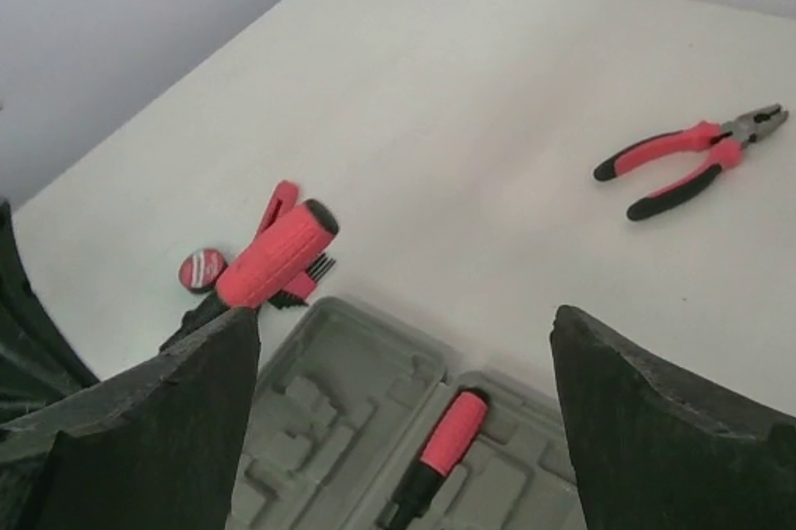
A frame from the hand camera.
the case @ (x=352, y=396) distance from fingertips	0.30 meters.
gripper advance to level with the long screwdriver @ (x=457, y=429)	0.07 meters.
L/R offset from the jaws to the pliers	Right by 0.25 meters.
L/R of the long screwdriver @ (x=457, y=429) w.r.t. gripper	Right.
the pliers ahead of fingertips along the gripper's pointing direction	0.29 meters.
